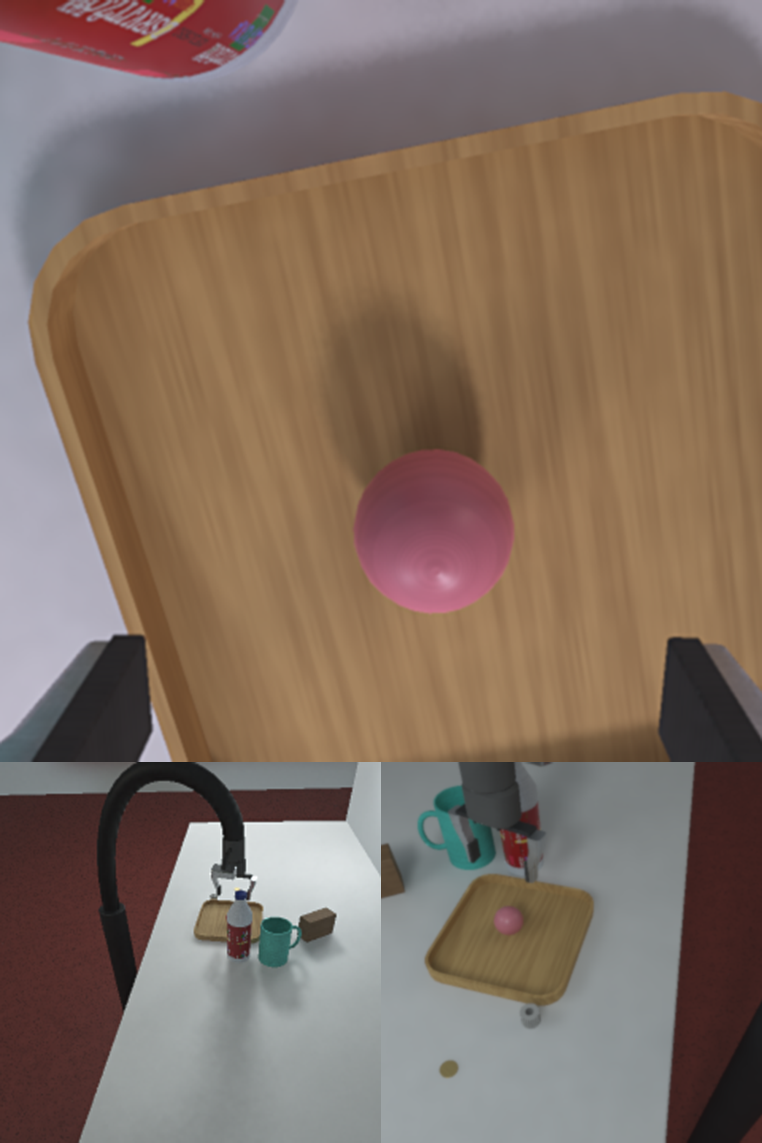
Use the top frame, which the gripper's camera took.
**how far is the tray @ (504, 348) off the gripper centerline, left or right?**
0.027 m right

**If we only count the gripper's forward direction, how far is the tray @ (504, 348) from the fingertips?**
0.104 m

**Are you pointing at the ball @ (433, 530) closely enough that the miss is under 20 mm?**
Yes

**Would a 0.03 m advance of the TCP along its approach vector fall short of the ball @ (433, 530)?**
Yes

